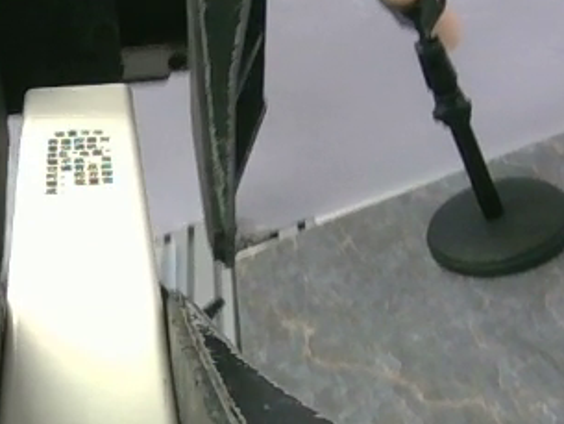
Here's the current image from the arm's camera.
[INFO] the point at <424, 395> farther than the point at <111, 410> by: 49.8cm
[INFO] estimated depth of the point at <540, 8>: 82.7cm
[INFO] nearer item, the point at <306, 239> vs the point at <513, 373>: the point at <513, 373>
